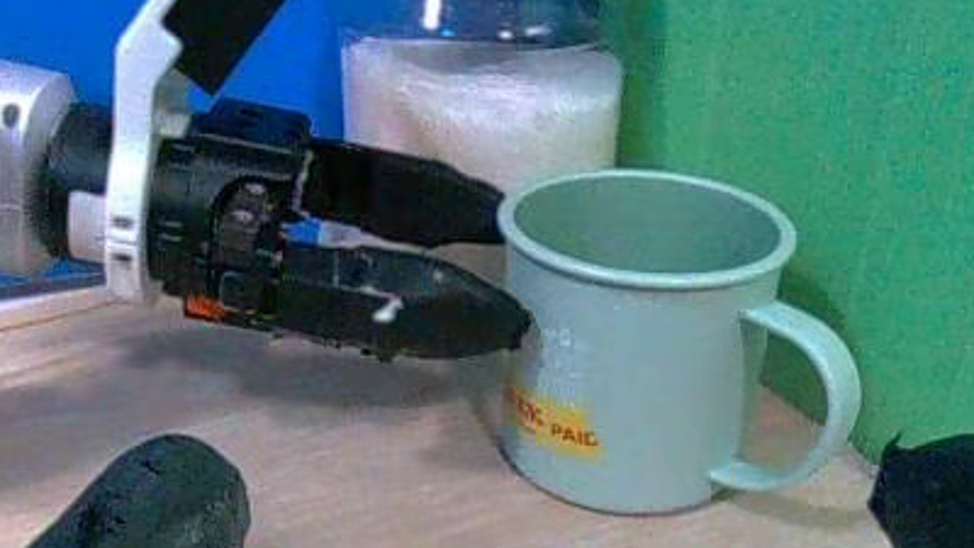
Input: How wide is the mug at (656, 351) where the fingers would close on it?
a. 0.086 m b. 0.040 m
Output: a. 0.086 m
